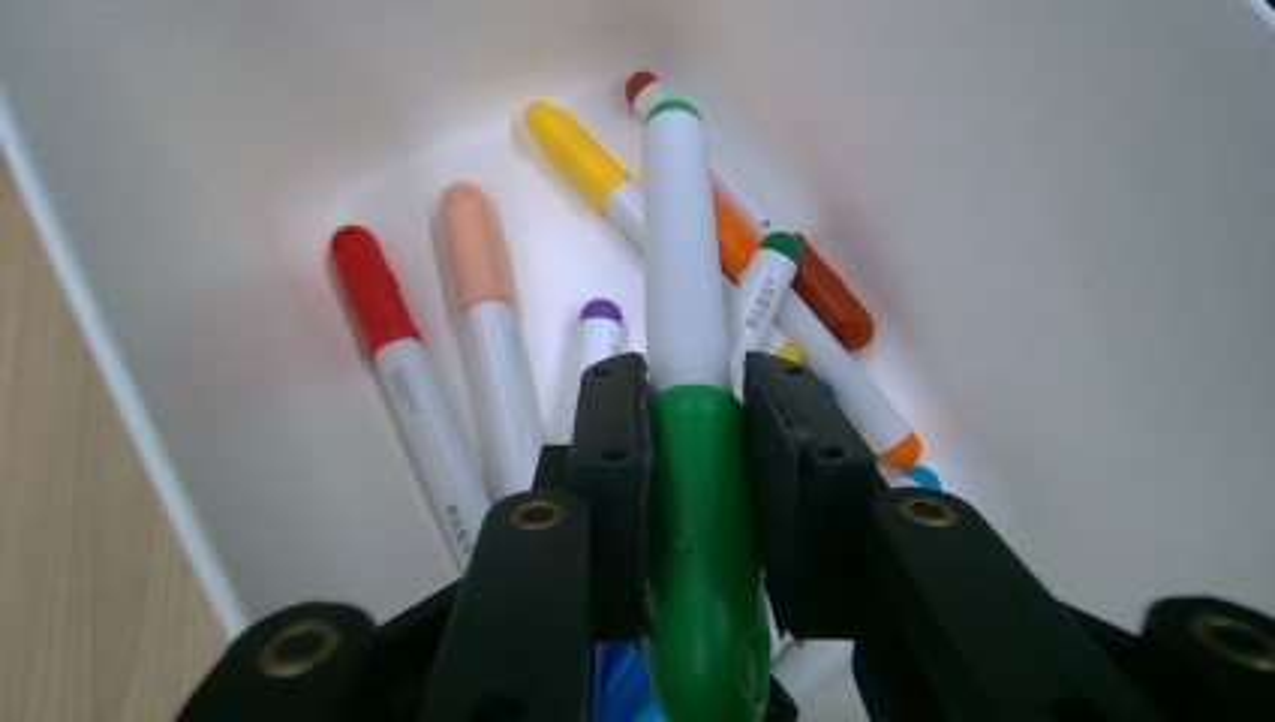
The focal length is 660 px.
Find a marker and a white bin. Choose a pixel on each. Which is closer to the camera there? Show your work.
Marker: at (449, 476), depth ≈ 20.4 cm
White bin: at (1011, 151), depth ≈ 16.8 cm
Compare the depths: 16.8 < 20.4
Closer: white bin
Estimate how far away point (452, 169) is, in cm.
23.7
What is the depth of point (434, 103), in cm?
22.4
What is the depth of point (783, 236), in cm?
23.5
